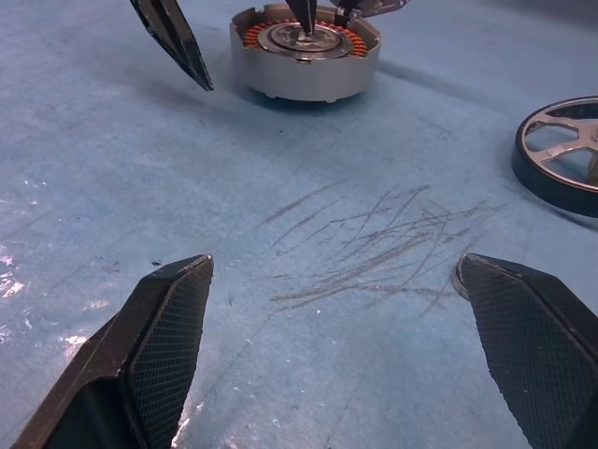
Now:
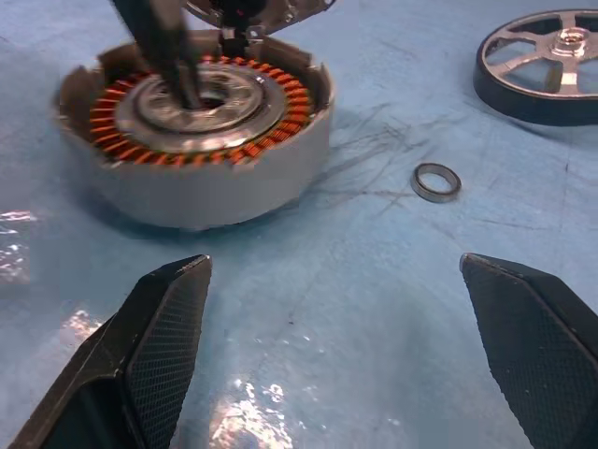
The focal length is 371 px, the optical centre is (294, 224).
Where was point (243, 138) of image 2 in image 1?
moved
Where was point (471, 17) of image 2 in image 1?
[505, 90]
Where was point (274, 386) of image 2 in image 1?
out of view
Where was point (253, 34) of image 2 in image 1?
moved
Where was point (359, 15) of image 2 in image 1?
[393, 88]
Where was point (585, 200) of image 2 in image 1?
out of view
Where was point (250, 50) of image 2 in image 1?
moved
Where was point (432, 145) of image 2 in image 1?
[473, 235]
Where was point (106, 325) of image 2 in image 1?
on the gripper
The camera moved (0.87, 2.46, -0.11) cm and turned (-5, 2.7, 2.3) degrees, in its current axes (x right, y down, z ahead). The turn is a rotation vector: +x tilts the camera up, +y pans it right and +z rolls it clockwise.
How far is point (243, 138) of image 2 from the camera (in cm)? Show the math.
In image 1: it moved, so can't triangulate
Depth ≈ 12.3 cm
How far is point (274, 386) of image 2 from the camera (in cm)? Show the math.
In image 1: out of view, so can't triangulate
Depth ≈ 10.5 cm
